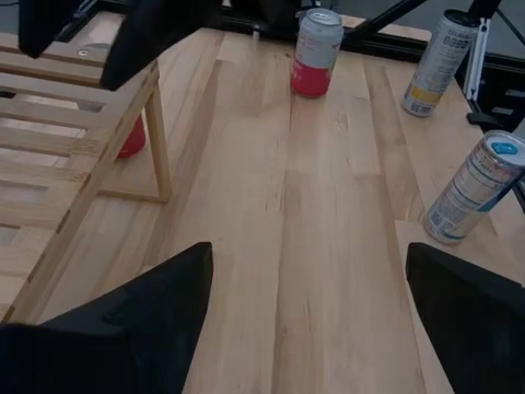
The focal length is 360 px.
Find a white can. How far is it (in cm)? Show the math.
Location: (321, 33)
Endpoints: (295, 48), (336, 56)
Apparent size = sqrt((336 - 295)^2 + (56 - 48)^2) = 42 px
Real size ≈ 6.4 cm
Depth = focal length * real size / apparent size = 360 * 6.4 / 42 = 54.9 cm
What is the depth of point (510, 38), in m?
3.307
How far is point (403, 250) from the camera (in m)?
0.416
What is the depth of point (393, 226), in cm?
43.9
